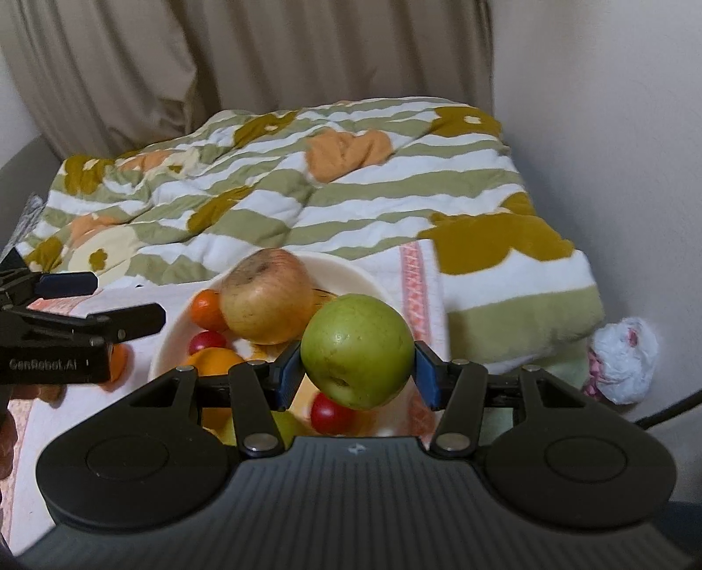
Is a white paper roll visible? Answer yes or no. no
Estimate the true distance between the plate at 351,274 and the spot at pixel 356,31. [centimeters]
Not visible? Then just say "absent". 114.5 centimetres
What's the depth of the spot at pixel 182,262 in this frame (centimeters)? 56.0 centimetres
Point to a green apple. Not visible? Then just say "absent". 358,351
